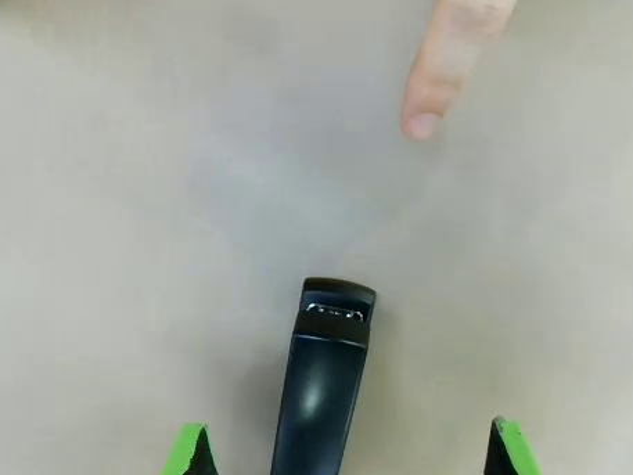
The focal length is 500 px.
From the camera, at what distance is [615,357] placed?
0.708ft

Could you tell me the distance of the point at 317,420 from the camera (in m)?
0.18

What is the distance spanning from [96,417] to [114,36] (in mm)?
195

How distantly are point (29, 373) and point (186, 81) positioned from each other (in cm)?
17.6

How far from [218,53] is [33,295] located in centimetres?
15.5

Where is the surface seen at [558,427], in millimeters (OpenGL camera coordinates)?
(122, -94, -220)

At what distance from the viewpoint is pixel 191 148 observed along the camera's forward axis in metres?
0.22

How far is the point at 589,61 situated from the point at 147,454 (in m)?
0.30

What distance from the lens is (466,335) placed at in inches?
8.69

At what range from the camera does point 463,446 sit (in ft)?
0.74

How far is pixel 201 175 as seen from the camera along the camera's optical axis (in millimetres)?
224

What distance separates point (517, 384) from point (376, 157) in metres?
0.13

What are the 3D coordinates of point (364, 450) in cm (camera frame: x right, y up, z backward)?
(2.3, -10.3, -22.9)

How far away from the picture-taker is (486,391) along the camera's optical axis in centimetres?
22.2

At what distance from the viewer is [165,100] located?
8.77 inches

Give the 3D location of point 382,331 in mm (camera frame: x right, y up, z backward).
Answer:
(30, -42, -223)

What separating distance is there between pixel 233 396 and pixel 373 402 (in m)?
0.07

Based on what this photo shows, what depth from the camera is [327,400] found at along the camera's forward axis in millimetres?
174

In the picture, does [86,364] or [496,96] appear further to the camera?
[86,364]

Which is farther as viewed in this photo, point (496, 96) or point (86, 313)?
point (86, 313)
